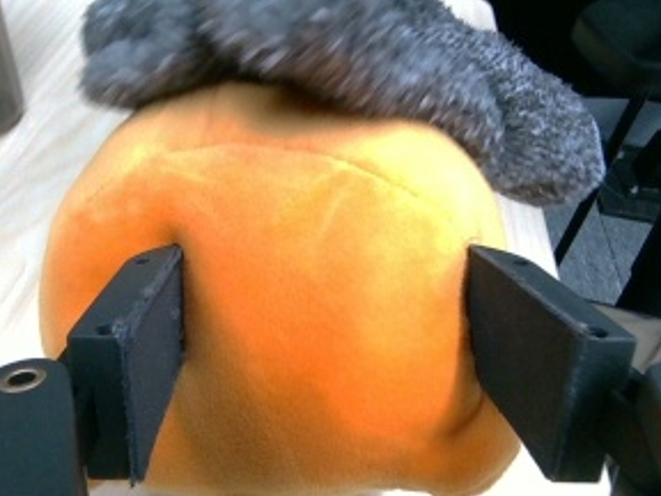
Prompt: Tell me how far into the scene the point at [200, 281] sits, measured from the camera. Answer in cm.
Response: 8.6

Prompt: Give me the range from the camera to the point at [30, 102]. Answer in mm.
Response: 264

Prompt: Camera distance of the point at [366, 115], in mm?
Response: 96

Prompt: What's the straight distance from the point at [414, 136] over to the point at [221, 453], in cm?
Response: 6.9

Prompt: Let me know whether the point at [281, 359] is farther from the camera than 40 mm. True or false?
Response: True

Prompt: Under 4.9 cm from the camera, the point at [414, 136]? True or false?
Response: False

